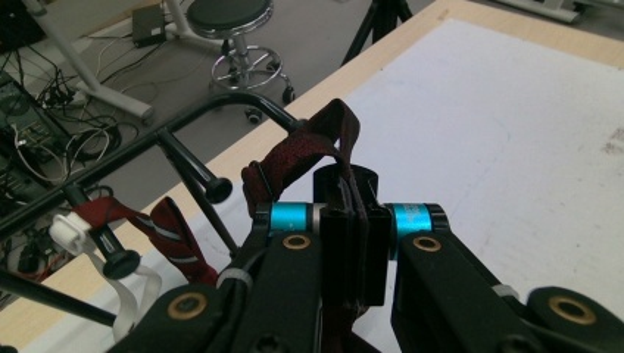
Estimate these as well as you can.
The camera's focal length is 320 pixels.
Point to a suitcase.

I can't see the suitcase here.

Can you estimate how far the spot at pixel [336, 50] is from the spot at pixel [552, 274]? Give it in mm. Roughly is fine. Answer in a sentence.

The estimated distance from the spot at pixel [336, 50] to the spot at pixel [552, 274] is 1606 mm.

Give a pixel on a white plastic clip, and its distance along the optical axis in mm.

[68, 227], 117 mm

